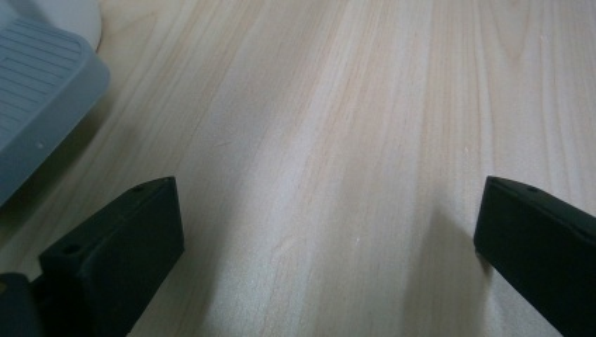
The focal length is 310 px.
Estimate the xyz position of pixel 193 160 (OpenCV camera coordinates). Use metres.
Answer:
(-0.038, -0.003, 0.111)

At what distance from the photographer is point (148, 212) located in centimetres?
7.1

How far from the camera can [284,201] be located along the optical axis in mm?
104

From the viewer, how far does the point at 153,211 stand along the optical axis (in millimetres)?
73

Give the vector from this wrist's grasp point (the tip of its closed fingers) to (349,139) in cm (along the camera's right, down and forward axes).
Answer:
(1.0, -1.8, 0.2)

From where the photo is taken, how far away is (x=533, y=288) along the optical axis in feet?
0.227

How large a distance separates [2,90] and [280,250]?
0.091 metres

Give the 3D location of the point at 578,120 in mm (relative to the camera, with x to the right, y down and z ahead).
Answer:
(111, -19, 120)

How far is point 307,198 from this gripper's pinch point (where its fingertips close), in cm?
1.1

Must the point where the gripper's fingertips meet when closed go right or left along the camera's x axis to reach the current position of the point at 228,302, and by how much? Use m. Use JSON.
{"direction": "left", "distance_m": 0.030}

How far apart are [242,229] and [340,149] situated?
0.045 meters

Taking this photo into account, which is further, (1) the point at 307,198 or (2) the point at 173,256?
(1) the point at 307,198

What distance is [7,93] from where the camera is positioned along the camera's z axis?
0.084 meters

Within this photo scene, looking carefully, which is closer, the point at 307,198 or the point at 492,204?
the point at 492,204

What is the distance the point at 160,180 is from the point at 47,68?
5.0 centimetres

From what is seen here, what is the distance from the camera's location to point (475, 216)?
0.335 ft

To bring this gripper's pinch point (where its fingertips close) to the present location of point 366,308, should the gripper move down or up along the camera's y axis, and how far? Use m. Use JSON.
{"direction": "down", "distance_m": 0.034}

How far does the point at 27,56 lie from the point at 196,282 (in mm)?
84

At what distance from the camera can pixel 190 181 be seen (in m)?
0.107

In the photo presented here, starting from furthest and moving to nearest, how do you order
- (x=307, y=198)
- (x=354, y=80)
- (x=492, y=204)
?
(x=354, y=80) > (x=307, y=198) > (x=492, y=204)

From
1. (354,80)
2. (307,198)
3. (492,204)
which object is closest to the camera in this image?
(492,204)

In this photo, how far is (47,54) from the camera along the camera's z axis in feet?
0.296

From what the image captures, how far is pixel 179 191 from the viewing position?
0.105 metres

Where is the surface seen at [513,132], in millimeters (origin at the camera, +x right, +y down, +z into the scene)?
(84, -14, 118)

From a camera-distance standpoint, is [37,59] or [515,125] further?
[515,125]

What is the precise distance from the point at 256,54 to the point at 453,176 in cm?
9.5
